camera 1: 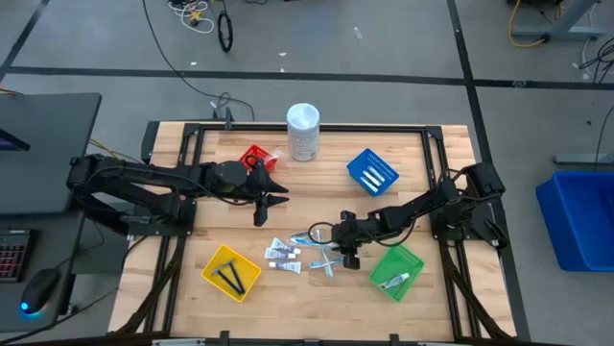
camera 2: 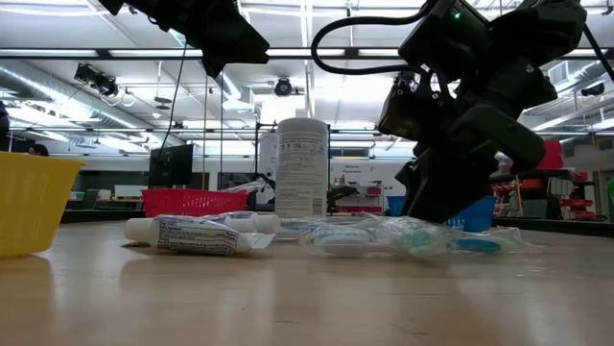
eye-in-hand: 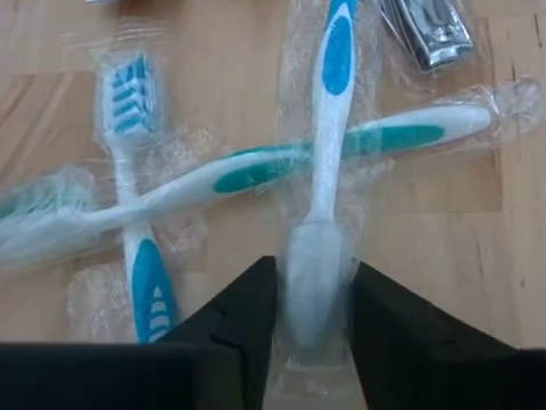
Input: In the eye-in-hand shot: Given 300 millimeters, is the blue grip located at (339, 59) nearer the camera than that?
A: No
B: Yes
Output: B
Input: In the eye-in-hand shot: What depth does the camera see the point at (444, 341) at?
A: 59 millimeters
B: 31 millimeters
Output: A
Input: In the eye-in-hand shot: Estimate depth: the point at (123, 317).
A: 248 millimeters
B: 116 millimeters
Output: B
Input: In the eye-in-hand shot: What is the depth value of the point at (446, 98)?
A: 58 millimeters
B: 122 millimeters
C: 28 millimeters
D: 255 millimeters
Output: B
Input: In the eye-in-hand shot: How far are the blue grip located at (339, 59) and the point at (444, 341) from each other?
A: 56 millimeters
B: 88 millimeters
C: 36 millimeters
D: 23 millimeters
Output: B
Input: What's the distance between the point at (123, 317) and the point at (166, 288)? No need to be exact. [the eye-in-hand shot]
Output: 18 millimeters
